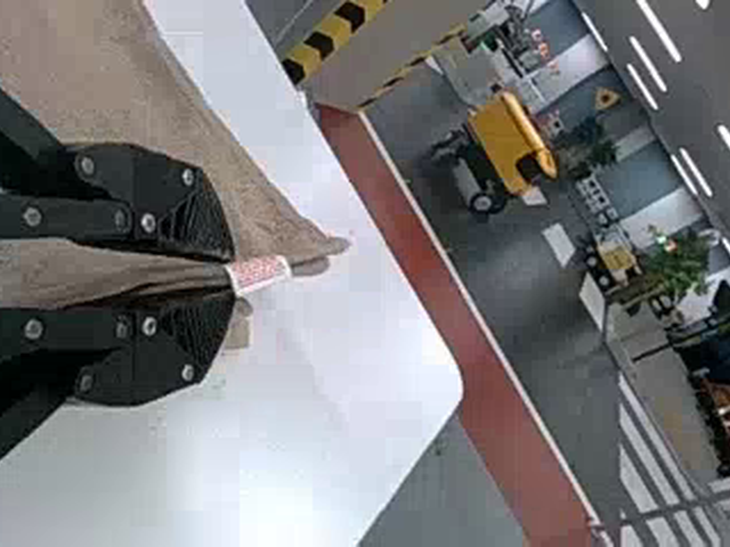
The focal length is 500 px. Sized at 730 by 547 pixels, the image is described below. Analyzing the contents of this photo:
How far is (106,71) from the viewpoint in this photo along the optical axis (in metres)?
0.319

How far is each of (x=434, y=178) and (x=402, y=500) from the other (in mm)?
2632

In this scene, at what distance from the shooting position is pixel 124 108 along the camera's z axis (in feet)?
1.043

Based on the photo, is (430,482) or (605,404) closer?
(430,482)

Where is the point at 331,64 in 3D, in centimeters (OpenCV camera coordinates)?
(-15.6, -101.0, 240.2)

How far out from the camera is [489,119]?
12.916 feet

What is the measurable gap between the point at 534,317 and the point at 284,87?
3.919 meters

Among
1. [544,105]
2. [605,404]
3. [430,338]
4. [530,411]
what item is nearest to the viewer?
[430,338]

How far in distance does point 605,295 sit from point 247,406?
28.962ft

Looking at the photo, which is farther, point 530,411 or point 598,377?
point 598,377

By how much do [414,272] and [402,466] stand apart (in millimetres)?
2259

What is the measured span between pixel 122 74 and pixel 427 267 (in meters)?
2.527

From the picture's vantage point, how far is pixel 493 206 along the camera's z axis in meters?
4.093

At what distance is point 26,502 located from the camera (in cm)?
19.2

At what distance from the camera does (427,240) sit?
3.005 metres

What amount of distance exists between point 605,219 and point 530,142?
35.489 ft

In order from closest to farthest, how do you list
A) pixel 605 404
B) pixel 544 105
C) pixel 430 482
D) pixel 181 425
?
pixel 181 425
pixel 430 482
pixel 605 404
pixel 544 105

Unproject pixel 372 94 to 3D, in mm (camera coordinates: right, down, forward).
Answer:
(51, -1050, 2898)

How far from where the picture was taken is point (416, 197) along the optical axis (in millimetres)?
3254

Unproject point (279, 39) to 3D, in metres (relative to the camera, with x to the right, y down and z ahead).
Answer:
(-0.369, -1.021, 2.181)

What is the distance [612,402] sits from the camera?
188.60 inches

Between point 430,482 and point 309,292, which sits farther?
point 430,482

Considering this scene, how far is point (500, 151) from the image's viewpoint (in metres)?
3.874
